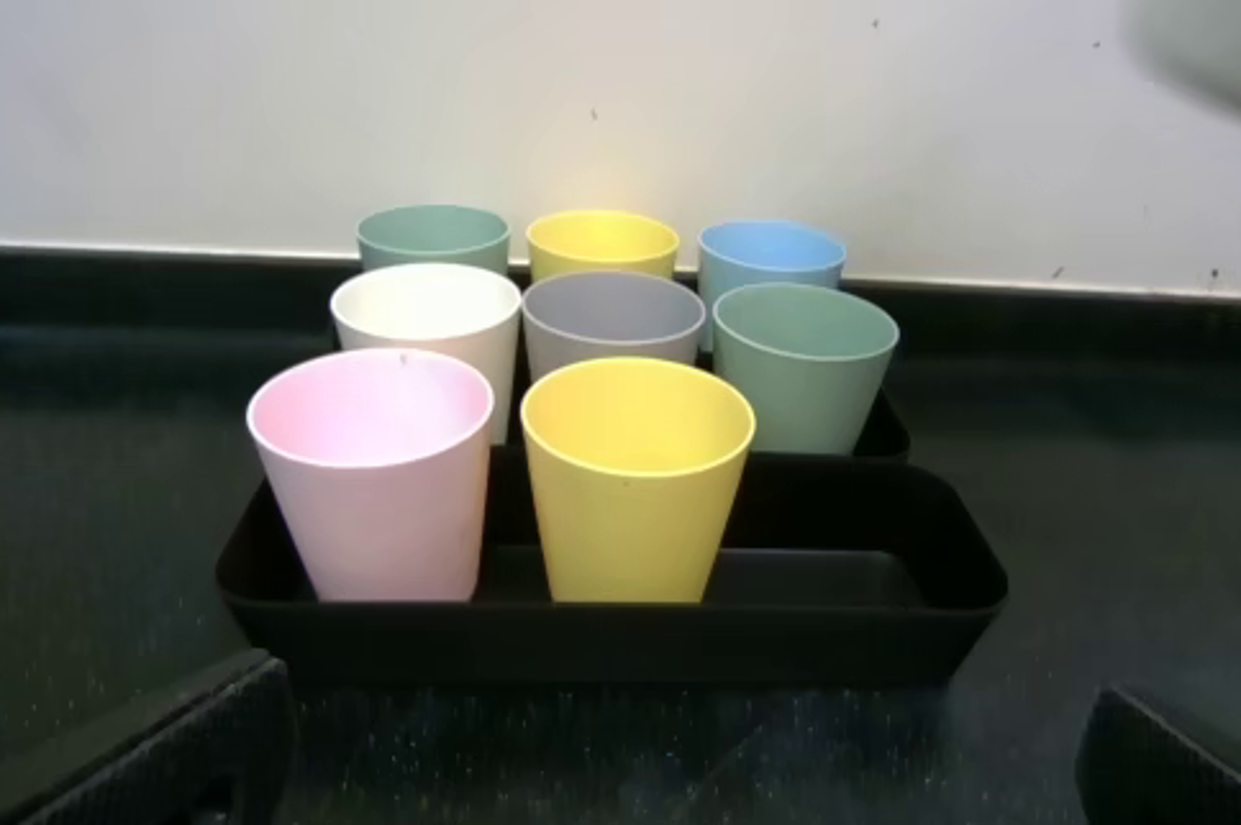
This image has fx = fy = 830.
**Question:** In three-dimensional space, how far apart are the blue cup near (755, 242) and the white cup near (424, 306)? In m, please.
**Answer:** 0.174 meters

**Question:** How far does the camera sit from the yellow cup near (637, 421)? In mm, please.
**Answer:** 298 millimeters

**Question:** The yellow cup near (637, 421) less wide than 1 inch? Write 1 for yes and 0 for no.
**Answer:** 0

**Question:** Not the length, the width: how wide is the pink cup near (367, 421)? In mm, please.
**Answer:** 64 millimeters

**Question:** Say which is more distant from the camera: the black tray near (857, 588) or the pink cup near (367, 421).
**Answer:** the black tray

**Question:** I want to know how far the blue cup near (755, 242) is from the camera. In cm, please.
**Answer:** 42.8 centimeters

